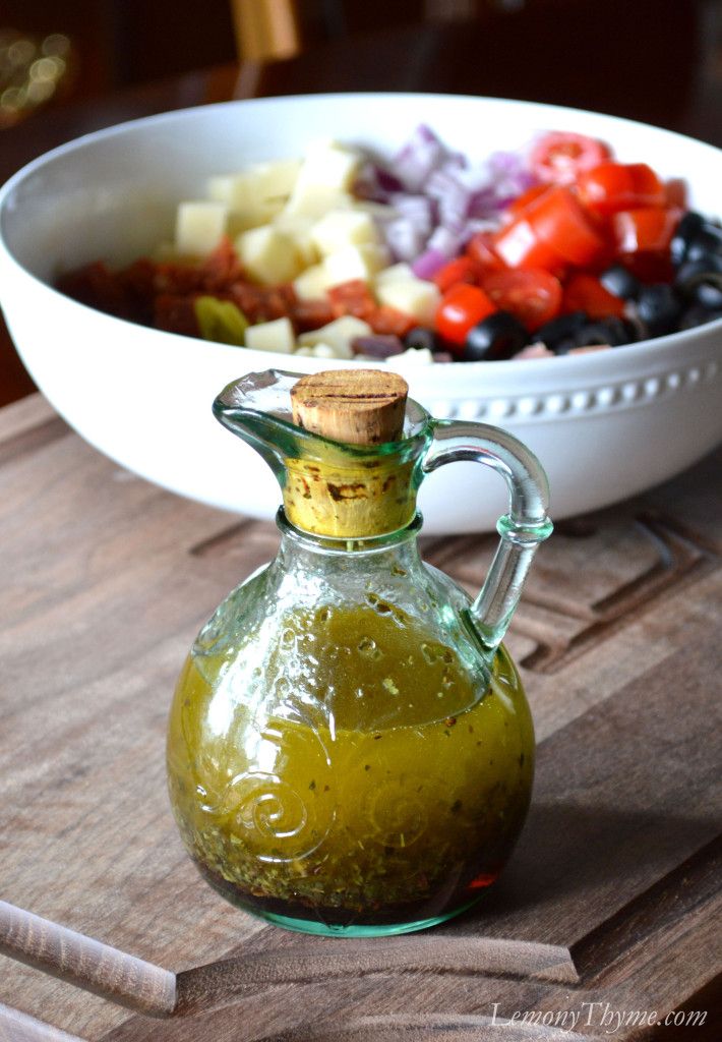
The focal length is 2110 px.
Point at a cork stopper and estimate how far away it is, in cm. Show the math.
Position in the image: (350, 473)
Endpoints: (350, 537), (352, 369)
Apparent span = √((352 − 350)² + (537 − 369)²) = 168 px
True span ≈ 3.6 cm
Distance = focal length × true span / apparent span = 2110 × 3.6 / 168 = 45.2 cm
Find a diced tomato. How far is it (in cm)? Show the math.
Position in the image: (620, 187)
Endpoints: (578, 188), (664, 186)
Apparent span = √((664 − 578)² + (188 − 186)²) = 86 px
True span ≈ 2.9 cm
Distance = focal length × true span / apparent span = 2110 × 2.9 / 86 = 71.2 cm
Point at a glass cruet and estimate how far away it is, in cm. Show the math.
Position in the image: (355, 687)
Endpoints: (335, 932), (351, 370)
Apparent span = √((351 − 335)² + (932 − 370)²) = 562 px
True span ≈ 12.5 cm
Distance = focal length × true span / apparent span = 2110 × 12.5 / 562 = 46.9 cm
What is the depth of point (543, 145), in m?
0.751
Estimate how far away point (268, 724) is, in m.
0.464
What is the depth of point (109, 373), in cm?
59.8
